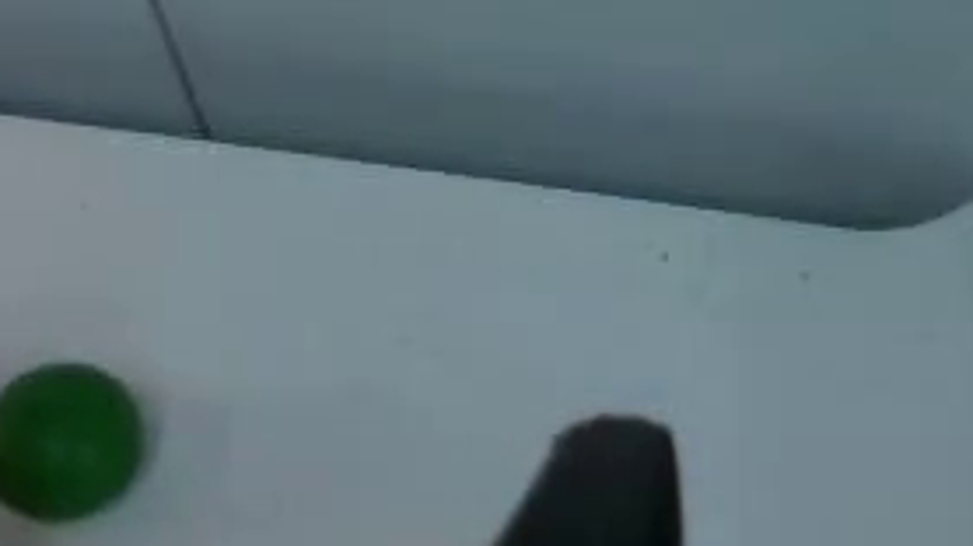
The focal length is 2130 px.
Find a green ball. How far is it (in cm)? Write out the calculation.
Location: (61, 428)
Endpoints: (59, 365), (59, 519)
Span in the image = 519 - 365 = 154 px
Real span ≈ 4.2 cm
Distance from the camera = focal length × real span / span in the image = 2130 × 4.2 / 154 = 58.1 cm
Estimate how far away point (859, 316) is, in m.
0.660
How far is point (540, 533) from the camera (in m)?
0.099
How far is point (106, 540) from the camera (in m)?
0.618
